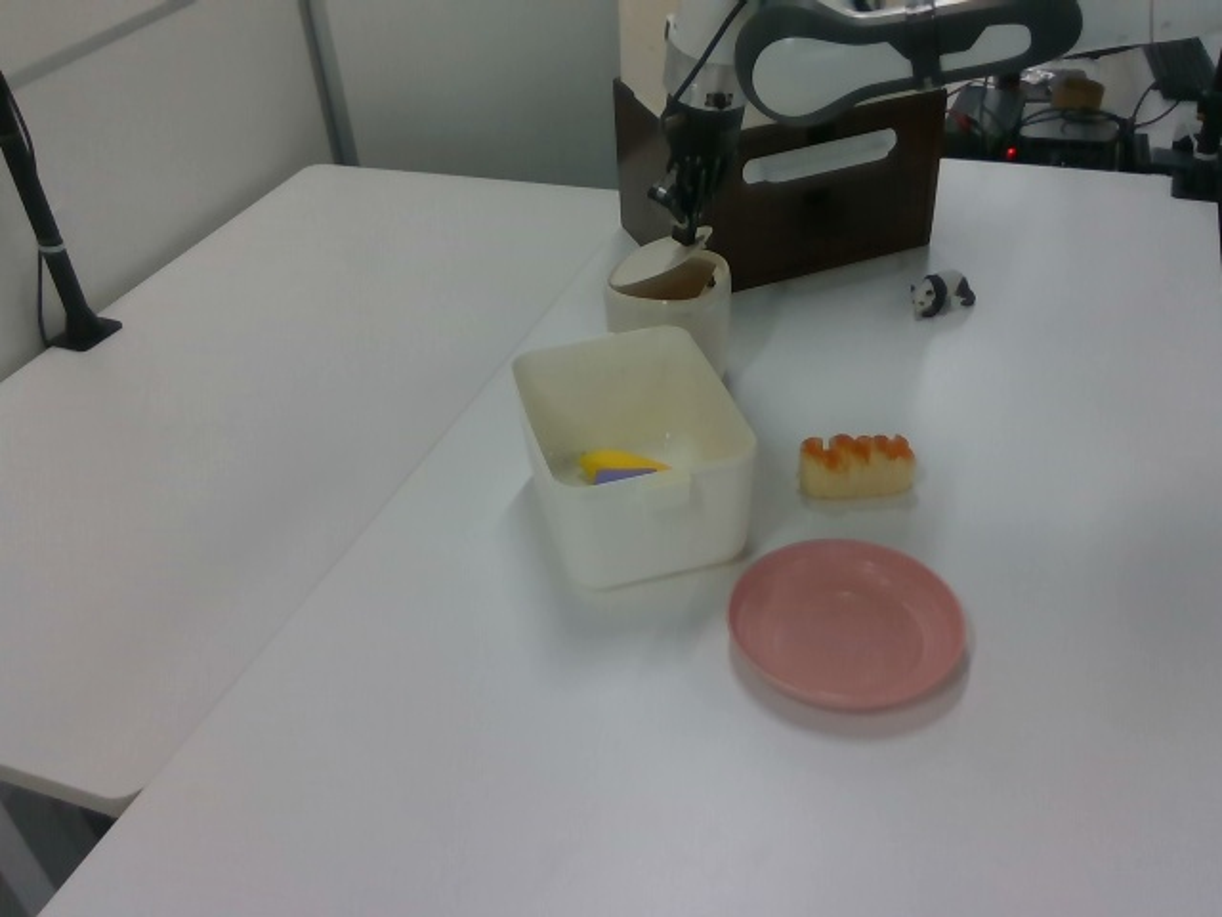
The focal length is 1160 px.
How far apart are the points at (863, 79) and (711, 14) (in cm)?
16.1
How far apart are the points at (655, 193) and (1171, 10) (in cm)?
46.9
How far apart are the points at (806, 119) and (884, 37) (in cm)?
9.1
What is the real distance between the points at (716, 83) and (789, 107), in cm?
12.8
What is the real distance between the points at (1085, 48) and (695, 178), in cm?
38.2
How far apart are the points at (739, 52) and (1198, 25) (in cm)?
34.1
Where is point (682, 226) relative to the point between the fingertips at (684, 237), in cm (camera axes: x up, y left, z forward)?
0.7, 0.4, -2.8
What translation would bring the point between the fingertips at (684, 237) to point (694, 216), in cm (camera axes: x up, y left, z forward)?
1.4, -0.7, -3.9
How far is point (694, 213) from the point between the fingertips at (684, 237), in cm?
4.8
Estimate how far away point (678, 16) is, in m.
1.03
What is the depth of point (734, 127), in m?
1.10
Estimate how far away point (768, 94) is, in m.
0.94
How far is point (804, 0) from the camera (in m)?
0.92
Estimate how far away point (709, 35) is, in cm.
101.4
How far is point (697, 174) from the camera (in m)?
1.15
